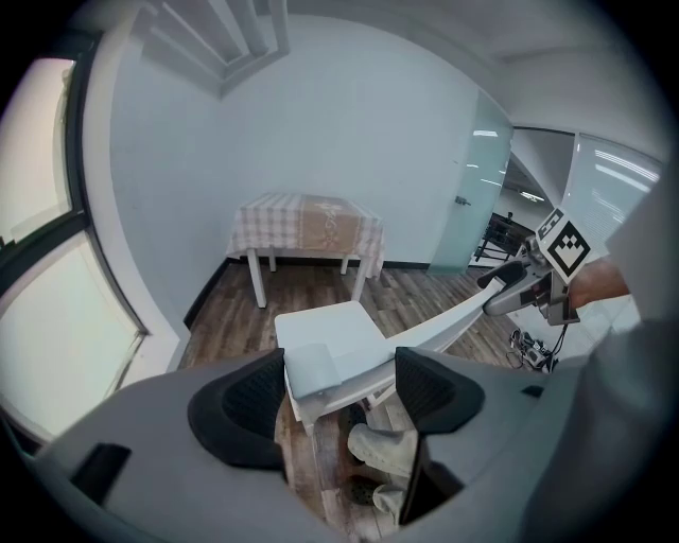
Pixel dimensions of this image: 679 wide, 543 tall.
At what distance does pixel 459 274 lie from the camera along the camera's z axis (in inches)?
84.84

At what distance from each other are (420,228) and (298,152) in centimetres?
150.0

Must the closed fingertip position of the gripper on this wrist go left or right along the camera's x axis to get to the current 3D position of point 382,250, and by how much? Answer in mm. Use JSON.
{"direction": "right", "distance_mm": 232}

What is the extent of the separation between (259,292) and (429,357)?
46.38 inches

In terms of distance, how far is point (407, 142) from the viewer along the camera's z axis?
47.66 inches

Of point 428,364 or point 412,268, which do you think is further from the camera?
point 412,268

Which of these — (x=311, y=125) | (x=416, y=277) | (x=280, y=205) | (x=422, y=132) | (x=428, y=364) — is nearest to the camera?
(x=428, y=364)

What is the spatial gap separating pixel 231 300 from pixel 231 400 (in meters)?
1.40

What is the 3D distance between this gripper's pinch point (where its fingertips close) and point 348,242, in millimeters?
843

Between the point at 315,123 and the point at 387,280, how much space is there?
1643 millimetres

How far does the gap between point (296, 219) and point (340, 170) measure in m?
0.80

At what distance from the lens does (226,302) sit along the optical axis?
110.8 centimetres

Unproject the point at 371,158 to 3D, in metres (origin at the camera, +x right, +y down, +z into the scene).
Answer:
(0.268, -1.013, 1.258)

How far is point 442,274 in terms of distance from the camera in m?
2.04

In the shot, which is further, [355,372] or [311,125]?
[311,125]

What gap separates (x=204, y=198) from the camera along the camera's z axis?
93.9cm

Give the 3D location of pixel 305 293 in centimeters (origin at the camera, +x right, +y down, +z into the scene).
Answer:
(-31.9, 19.2, 136.2)

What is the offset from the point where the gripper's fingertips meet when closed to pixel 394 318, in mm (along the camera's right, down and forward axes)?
(424, 342, 1156)

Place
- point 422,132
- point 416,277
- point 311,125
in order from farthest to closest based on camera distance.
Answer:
1. point 416,277
2. point 422,132
3. point 311,125

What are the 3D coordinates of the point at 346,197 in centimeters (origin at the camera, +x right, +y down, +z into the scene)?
(4.1, -68.2, 141.2)

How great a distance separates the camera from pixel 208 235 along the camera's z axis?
1.08m

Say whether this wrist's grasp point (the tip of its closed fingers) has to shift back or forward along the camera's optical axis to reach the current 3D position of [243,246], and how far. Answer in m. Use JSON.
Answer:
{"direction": "forward", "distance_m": 0.692}

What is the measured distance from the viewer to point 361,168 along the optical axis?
1.29 metres

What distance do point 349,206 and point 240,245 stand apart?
2.421 feet

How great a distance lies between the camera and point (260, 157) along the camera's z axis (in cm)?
107.9

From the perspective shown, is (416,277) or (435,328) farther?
(416,277)

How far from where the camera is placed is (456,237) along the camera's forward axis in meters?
1.74
